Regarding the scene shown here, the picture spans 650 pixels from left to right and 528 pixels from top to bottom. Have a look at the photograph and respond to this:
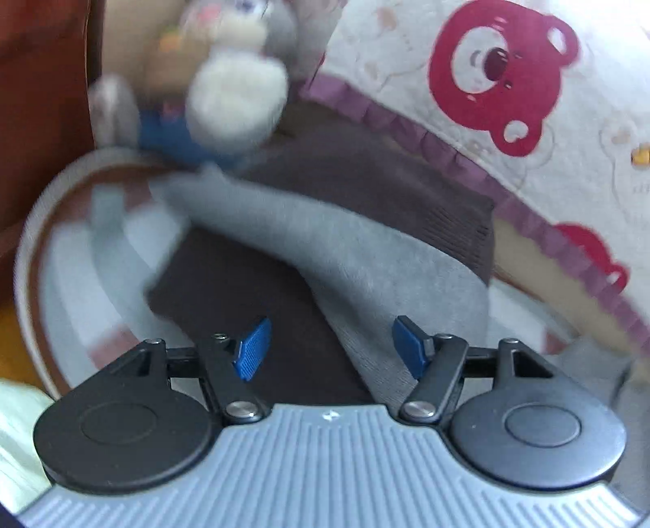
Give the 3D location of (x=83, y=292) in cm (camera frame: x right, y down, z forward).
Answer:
(-25.4, 3.7, 23.9)

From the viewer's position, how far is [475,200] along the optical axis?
0.324 metres

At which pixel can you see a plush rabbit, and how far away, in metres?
(232,85), 0.283 metres

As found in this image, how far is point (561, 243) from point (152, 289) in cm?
53.3

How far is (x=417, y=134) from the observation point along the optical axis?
0.438m

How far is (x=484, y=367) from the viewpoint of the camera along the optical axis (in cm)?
8.8

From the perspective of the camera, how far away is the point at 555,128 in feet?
1.005

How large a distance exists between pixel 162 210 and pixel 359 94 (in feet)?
1.070

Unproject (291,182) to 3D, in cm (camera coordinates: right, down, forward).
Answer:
(-3.4, -6.9, 27.5)

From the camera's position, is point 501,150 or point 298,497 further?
point 501,150

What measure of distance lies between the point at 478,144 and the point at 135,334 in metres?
0.499

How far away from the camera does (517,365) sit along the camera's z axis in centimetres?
8.2

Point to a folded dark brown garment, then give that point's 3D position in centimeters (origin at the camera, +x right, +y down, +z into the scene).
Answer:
(366, 183), at (3.6, -7.0, 28.3)

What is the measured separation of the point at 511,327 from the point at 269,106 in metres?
0.448

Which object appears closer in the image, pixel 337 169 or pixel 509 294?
pixel 337 169

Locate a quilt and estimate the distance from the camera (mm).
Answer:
(528,122), 328 mm

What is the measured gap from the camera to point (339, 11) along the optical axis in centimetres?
35.5

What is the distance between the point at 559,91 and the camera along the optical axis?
27.7 cm

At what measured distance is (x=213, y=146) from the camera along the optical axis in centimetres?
30.6
